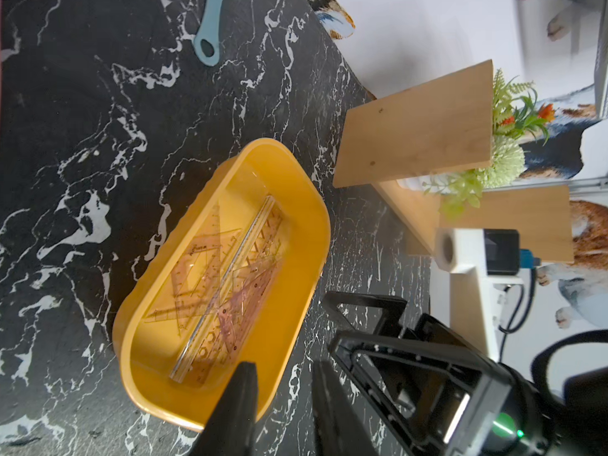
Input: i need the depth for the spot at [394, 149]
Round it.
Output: 0.42 m or so.
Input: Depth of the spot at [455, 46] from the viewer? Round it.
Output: It's 0.49 m away.
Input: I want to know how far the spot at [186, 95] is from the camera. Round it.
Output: About 0.27 m from the camera.
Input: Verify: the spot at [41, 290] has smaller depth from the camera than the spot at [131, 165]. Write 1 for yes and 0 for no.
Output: 1
